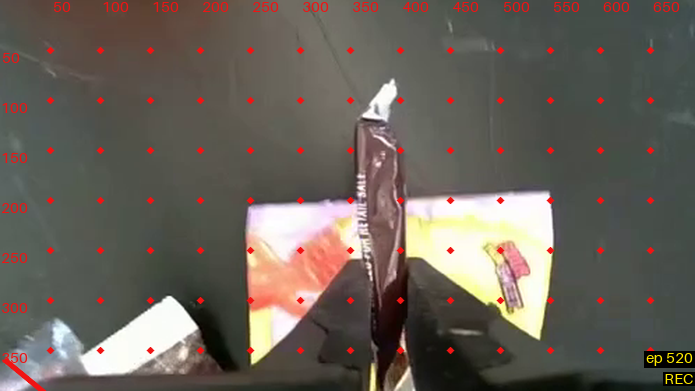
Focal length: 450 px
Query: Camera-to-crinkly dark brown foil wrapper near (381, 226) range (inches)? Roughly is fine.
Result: about 4 inches
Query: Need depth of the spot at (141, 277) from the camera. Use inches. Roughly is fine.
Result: about 5 inches
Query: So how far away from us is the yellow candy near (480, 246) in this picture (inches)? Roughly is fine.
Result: about 5 inches
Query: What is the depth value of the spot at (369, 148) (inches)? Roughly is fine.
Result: about 4 inches
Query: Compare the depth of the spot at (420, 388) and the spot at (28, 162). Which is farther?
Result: the spot at (28, 162)
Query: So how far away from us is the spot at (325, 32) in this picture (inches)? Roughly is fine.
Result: about 5 inches
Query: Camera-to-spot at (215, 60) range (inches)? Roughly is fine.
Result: about 5 inches
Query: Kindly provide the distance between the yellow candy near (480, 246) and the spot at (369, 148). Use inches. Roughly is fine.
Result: about 2 inches
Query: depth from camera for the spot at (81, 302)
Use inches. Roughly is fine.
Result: about 5 inches
